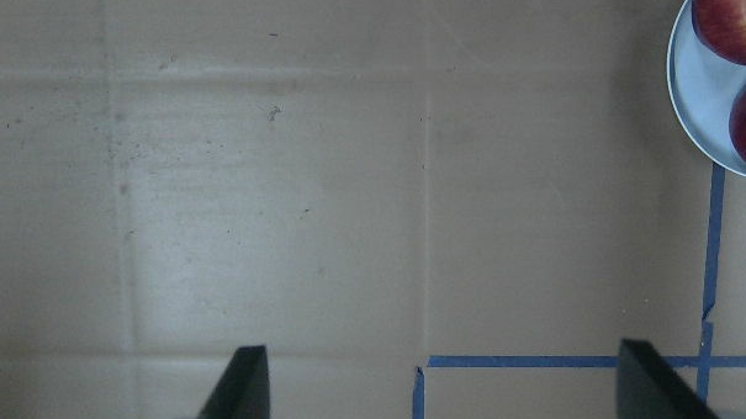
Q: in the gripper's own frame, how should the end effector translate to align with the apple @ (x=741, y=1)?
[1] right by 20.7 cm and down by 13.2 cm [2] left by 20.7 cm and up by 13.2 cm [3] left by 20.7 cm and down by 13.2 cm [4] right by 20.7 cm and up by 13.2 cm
[4] right by 20.7 cm and up by 13.2 cm
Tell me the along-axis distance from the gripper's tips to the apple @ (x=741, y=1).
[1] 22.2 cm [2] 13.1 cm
[1] 22.2 cm
